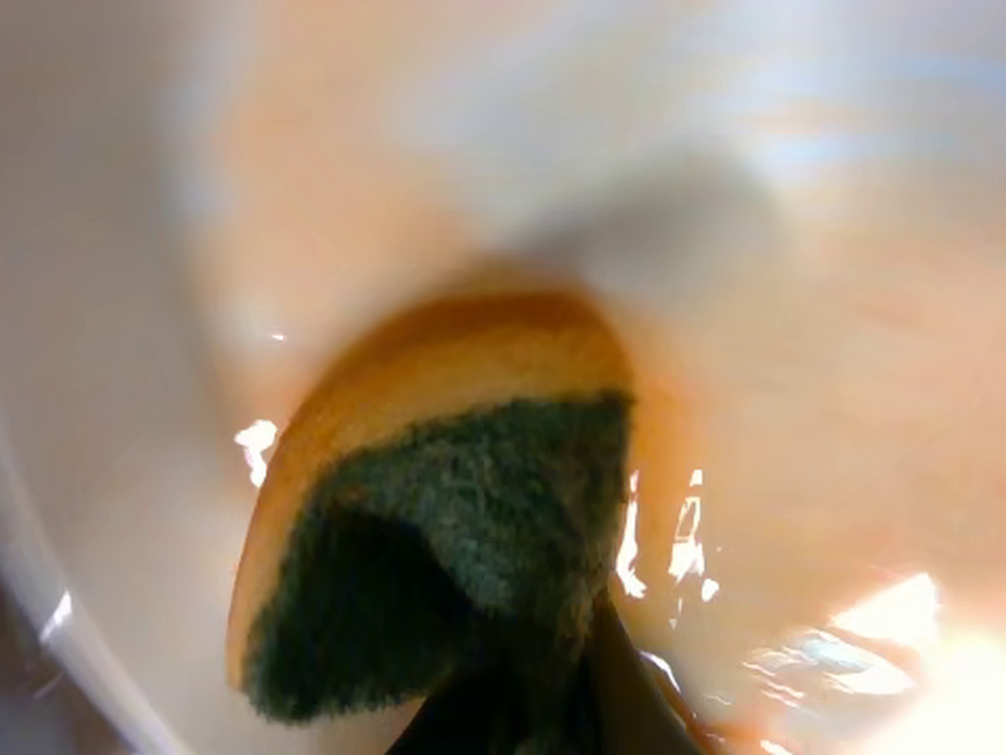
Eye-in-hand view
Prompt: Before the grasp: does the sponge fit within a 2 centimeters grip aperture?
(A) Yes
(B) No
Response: B

